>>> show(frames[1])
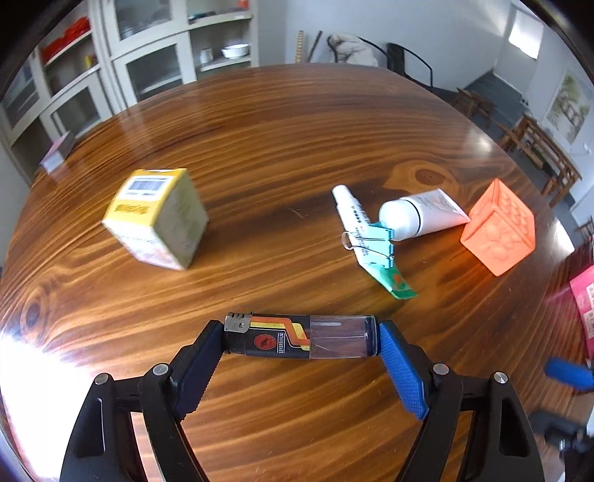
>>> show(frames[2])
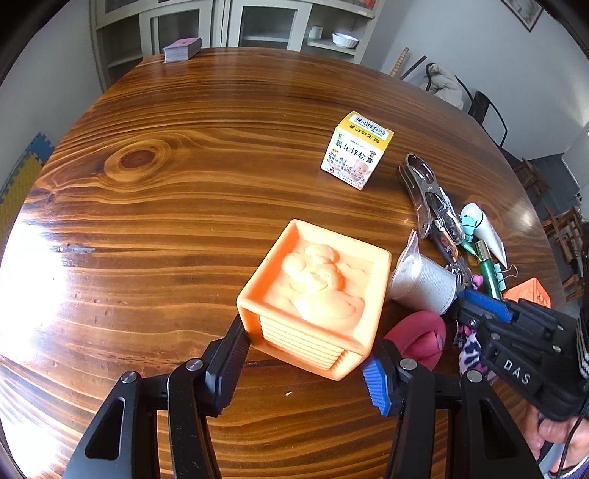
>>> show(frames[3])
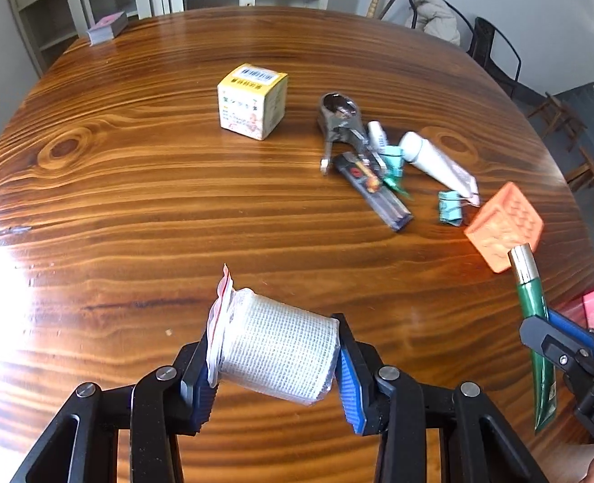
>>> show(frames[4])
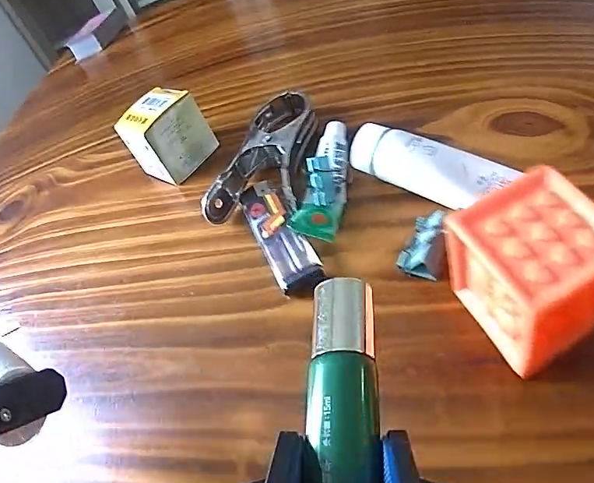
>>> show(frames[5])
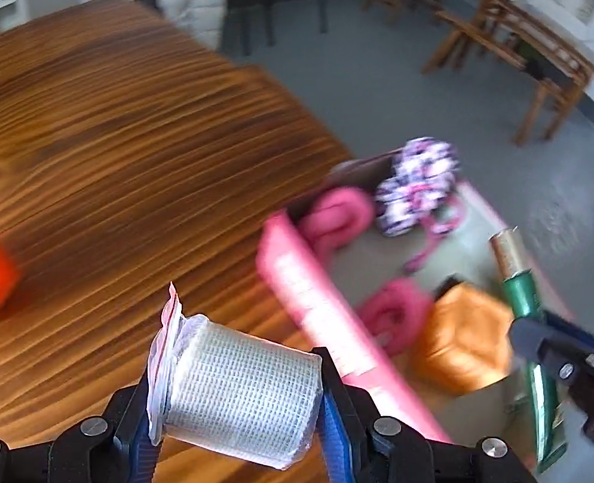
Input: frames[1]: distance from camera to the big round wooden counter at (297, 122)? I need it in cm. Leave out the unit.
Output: 22.5
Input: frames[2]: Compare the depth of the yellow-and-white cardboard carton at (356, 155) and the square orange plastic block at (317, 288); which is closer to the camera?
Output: square orange plastic block
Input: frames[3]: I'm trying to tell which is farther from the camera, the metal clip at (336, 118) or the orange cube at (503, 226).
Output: metal clip
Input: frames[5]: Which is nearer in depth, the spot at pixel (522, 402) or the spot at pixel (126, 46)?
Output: spot at pixel (522, 402)
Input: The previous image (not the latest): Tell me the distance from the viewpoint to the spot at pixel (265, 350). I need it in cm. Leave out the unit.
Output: 22.4
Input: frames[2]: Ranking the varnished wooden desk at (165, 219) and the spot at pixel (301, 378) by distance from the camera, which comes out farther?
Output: varnished wooden desk at (165, 219)
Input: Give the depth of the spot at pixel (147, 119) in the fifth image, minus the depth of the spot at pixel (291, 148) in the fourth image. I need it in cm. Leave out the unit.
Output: 5.9
